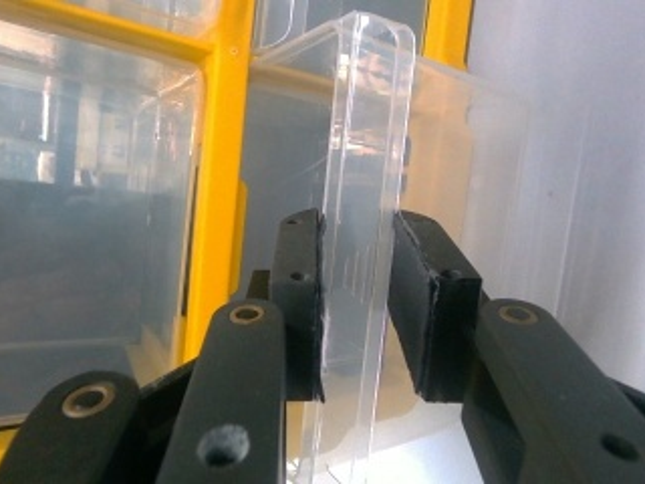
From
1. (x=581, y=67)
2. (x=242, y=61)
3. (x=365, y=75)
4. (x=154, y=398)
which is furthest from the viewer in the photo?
(x=581, y=67)

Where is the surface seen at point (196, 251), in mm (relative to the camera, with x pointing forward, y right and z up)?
(144, -42, -3)

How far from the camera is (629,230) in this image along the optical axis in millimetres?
147

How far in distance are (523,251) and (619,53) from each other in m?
0.076

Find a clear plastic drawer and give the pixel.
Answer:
(367, 152)

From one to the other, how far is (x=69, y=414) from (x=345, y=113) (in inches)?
2.83

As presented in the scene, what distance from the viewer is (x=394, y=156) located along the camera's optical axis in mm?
93

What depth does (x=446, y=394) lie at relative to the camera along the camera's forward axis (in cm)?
8.1

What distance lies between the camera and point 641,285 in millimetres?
144

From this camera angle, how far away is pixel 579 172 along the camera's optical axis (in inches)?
6.35

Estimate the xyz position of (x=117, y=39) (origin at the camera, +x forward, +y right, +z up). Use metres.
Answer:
(0.127, -0.061, 0.060)

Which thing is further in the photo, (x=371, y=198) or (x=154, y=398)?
(x=371, y=198)

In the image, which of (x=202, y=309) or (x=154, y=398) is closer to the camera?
(x=154, y=398)

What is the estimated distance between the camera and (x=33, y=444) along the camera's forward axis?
5.1cm

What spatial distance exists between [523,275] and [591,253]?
0.027 meters

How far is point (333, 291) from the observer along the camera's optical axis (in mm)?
95

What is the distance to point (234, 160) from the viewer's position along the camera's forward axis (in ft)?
0.472

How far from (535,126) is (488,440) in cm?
14.3
